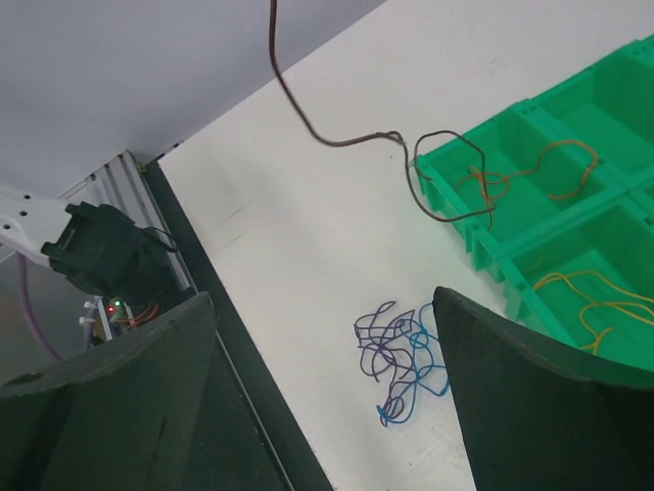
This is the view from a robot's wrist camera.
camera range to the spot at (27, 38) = 537 millimeters
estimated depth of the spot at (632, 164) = 412 millimeters
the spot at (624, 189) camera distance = 321 millimeters
